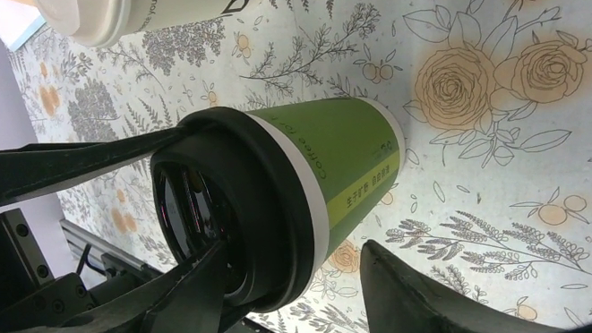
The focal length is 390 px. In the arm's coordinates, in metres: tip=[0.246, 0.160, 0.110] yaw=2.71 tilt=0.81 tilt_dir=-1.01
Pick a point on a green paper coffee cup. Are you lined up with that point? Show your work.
Green paper coffee cup: pixel (305, 172)
Going straight down, the gripper lands at: (292, 242)
Error right in the picture: about 0.001 m
Error up in the picture: about 0.027 m
Picture right, in the arm's axes = (cos(yaw), sin(yaw)) = (cos(2.71), sin(2.71)) = (-0.908, 0.418)
Picture up, in the arm's axes = (-sin(yaw), cos(yaw)) = (-0.418, -0.908)
Move = error right * picture right + error up * picture up = 0.001 * (-0.908, 0.418) + 0.027 * (-0.418, -0.908) = (-0.012, -0.024) m
Goal = tip + move = (0.246, 0.160) + (-0.012, -0.024) = (0.234, 0.136) m
Length of the move = sqrt((-0.012)^2 + (-0.024)^2) = 0.027 m
Lined up (within 0.02 m)? 0.027 >= 0.02, so no
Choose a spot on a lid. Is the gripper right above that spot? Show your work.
Lid: pixel (81, 2)
Going straight down, the gripper lands at: (292, 242)
Error right in the picture: about -0.107 m
Error up in the picture: about 0.084 m
Picture right, in the arm's axes = (cos(yaw), sin(yaw)) = (cos(2.71), sin(2.71)) = (-0.908, 0.418)
Picture up, in the arm's axes = (-sin(yaw), cos(yaw)) = (-0.418, -0.908)
Move = error right * picture right + error up * picture up = -0.107 * (-0.908, 0.418) + 0.084 * (-0.418, -0.908) = (0.062, -0.121) m
Goal = tip + move = (0.246, 0.160) + (0.062, -0.121) = (0.308, 0.039) m
Length of the move = sqrt(0.062^2 + (-0.121)^2) = 0.136 m
Lined up (within 0.02 m)? 0.136 >= 0.02, so no
